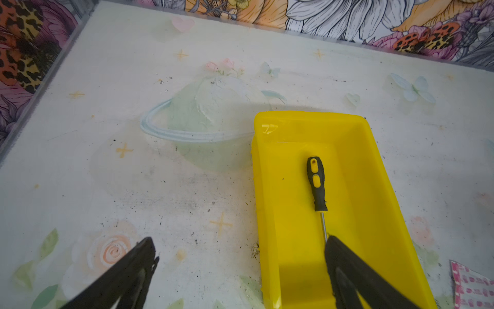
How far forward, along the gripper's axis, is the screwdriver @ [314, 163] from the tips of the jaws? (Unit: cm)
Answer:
Approx. 18.0 cm.
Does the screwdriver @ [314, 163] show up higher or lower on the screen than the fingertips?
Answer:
The screwdriver @ [314, 163] is higher in the image.
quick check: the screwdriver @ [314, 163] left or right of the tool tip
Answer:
Right for the screwdriver @ [314, 163].
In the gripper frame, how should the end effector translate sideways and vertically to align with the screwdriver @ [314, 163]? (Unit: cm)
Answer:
Move the gripper 12.2 cm to the right and 5.9 cm down.
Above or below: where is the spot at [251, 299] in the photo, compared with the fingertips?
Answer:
In the photo, the spot at [251, 299] is below the fingertips.
